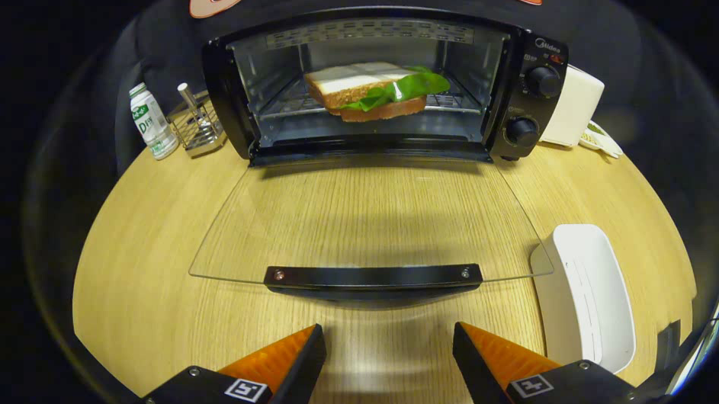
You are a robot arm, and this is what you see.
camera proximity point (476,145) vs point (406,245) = point (406,245)
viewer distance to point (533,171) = 25.9 cm
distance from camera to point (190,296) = 15.9 cm
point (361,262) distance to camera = 18.0 cm
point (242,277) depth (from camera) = 17.3 cm
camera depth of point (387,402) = 10.4 cm
